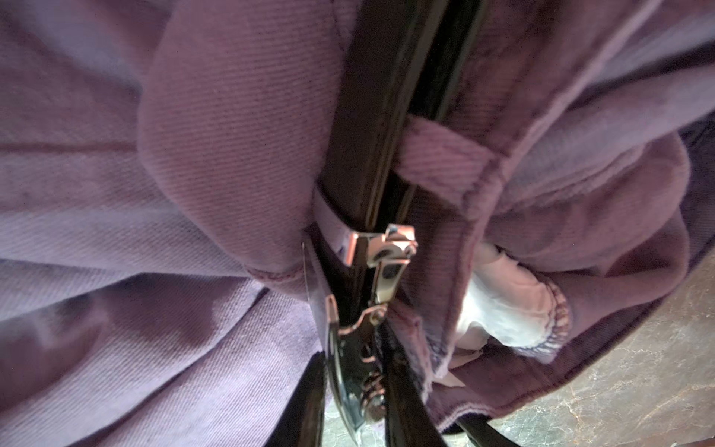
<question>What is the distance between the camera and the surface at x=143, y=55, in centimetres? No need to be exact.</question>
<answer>7 centimetres.</answer>
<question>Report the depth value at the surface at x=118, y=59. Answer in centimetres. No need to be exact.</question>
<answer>7 centimetres.</answer>
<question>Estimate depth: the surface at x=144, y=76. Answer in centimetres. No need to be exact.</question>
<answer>7 centimetres.</answer>
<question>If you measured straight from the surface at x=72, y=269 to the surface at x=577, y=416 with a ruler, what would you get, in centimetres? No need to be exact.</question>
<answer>42 centimetres.</answer>
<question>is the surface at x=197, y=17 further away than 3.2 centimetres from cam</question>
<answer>Yes.</answer>
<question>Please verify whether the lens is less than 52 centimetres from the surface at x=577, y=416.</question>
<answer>Yes.</answer>
